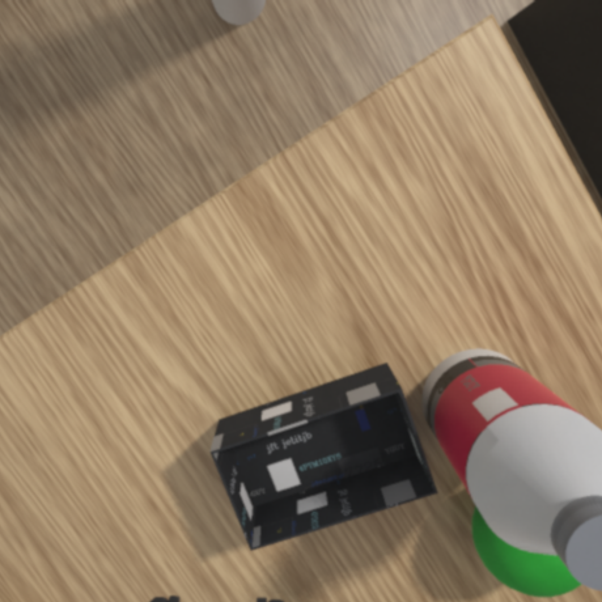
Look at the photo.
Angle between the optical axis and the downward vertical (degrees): 11
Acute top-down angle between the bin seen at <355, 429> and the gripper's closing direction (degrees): 21
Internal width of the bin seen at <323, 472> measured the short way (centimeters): 6.0
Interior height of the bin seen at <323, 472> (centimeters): 4.6
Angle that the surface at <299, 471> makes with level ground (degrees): 0
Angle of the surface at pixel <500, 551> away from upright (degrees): 39
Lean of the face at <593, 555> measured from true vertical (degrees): 90
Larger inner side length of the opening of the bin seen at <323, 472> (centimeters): 10.4
